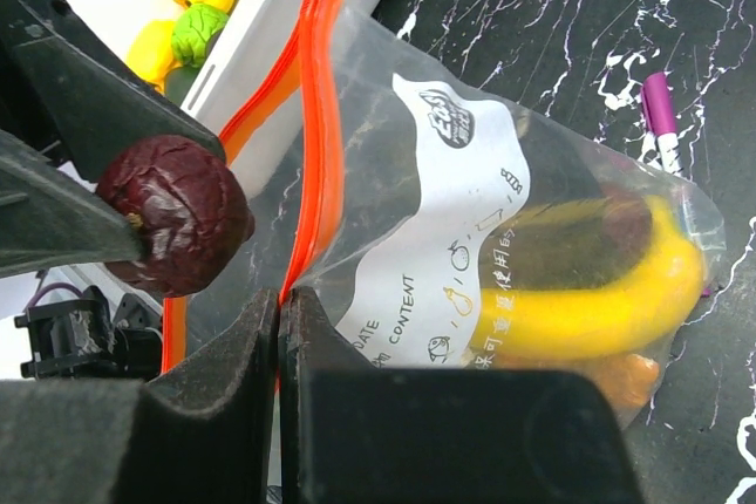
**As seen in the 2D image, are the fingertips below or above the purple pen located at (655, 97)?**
Below

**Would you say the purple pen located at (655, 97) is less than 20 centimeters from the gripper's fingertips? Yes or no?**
No

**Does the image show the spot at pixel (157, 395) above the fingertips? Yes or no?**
No

